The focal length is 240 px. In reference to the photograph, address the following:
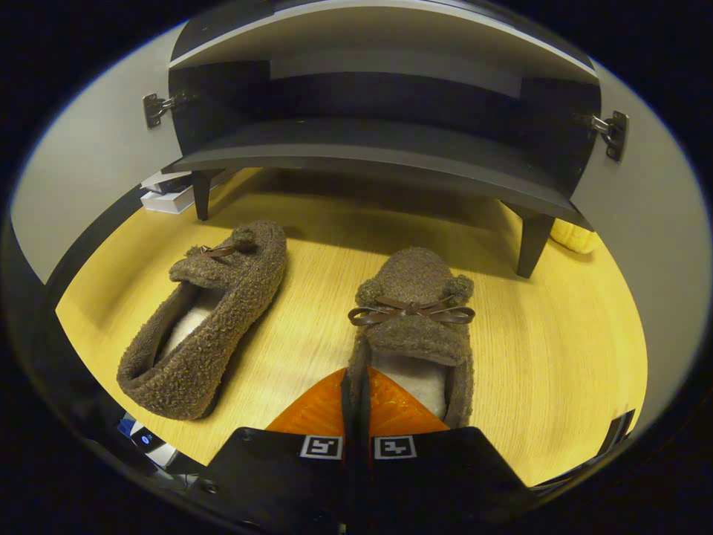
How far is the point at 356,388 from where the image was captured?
113 mm

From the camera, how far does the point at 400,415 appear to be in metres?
0.085

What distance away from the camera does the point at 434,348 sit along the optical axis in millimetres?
112

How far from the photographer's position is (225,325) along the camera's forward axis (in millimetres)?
140

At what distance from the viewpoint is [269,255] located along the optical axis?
0.190m

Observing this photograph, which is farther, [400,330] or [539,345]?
[539,345]

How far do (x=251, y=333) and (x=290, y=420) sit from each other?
118 millimetres

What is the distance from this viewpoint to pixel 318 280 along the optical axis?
0.224 meters

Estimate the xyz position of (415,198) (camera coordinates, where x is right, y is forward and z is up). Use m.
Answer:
(0.088, 0.333, 0.117)

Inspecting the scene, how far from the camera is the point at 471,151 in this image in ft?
0.686

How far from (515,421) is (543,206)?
0.204 meters

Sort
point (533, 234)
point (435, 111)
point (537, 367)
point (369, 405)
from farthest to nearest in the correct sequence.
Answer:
point (435, 111) → point (533, 234) → point (537, 367) → point (369, 405)

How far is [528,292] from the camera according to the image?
0.217m

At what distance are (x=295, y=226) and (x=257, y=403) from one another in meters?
0.225

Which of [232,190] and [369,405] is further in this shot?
[232,190]

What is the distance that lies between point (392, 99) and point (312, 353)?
448 mm

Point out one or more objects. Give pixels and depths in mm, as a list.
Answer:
- wooden counter (548, 357): 159 mm

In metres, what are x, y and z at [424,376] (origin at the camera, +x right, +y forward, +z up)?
(0.044, 0.132, -0.079)
